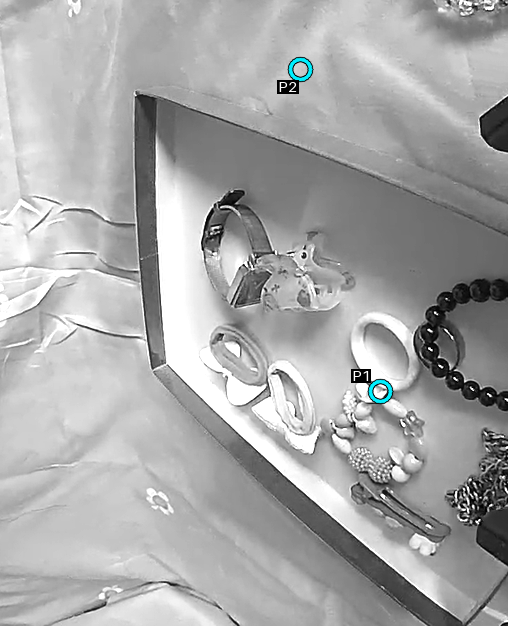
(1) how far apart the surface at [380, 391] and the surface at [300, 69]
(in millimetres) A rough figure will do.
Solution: ~147 mm
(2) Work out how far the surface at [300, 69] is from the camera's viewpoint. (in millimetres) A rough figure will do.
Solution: ~205 mm
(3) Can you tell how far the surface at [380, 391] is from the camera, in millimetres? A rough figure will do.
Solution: ~228 mm
